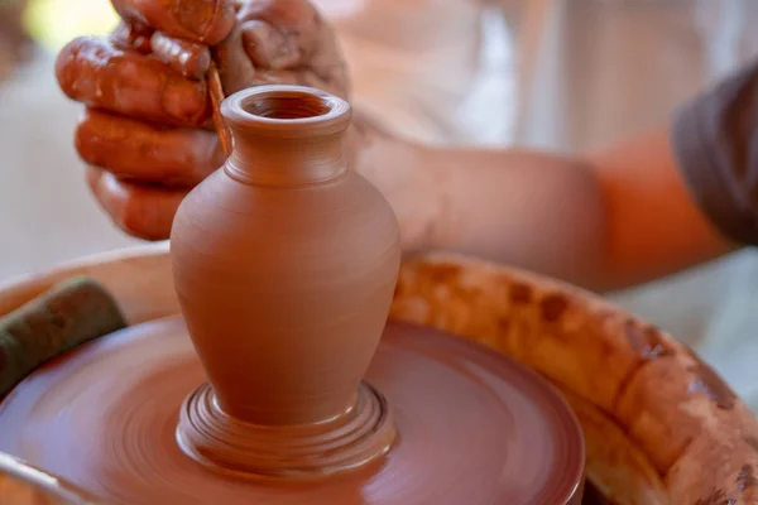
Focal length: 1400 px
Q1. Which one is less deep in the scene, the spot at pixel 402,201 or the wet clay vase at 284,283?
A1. the wet clay vase at 284,283

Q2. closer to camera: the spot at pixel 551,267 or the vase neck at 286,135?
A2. the vase neck at 286,135

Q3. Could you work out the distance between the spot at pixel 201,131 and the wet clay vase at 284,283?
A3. ~13.1 cm

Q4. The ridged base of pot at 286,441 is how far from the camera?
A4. ~62.7 cm

